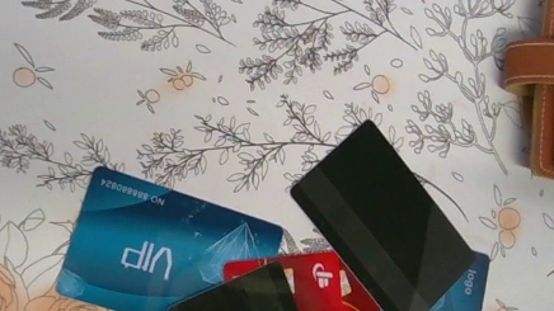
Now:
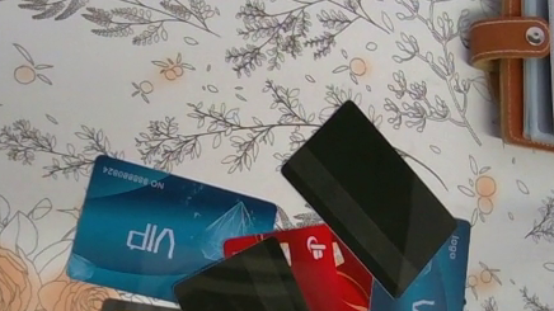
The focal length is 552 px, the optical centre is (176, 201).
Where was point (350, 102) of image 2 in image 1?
[369, 122]
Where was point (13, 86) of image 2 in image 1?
[11, 89]
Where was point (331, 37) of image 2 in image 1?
[353, 51]
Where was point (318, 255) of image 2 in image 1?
[323, 284]
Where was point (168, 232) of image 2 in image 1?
[165, 252]
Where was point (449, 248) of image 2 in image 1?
[464, 282]
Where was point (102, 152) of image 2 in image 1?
[101, 163]
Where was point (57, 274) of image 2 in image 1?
[46, 290]
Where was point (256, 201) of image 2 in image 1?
[261, 222]
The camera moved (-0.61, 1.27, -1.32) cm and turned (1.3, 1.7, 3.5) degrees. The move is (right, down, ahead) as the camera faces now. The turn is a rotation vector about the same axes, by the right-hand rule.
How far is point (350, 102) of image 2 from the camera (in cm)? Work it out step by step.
Same point in image 1: (369, 122)
Lens distortion: small
Corrected for the turn = (369, 122) rotated by (-1.3, -1.7, -3.5) degrees = (346, 124)
Parallax in y = 124 - 102 = 22 px
Pixels from centre = 124 - 201 = -77 px
Depth = (focal length * move down - pixels from centre * move ahead) / parallax = (552 * 1.27 - (-77) * (-1.32)) / 22 = (701.04 - 101.64) / 22 = 599.4 / 22 = 27.2 cm
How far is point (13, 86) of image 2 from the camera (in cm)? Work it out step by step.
Same point in image 1: (11, 89)
Lens distortion: small
Corrected for the turn = (11, 89) rotated by (-1.3, -1.7, -3.5) degrees = (-12, 112)
Parallax in y = 112 - 86 = 26 px
Pixels from centre = 112 - 201 = -89 px
Depth = (focal length * move down - pixels from centre * move ahead) / parallax = (552 * 1.27 - (-89) * (-1.32)) / 26 = (701.04 - 117.48) / 26 = 583.56 / 26 = 22.4 cm
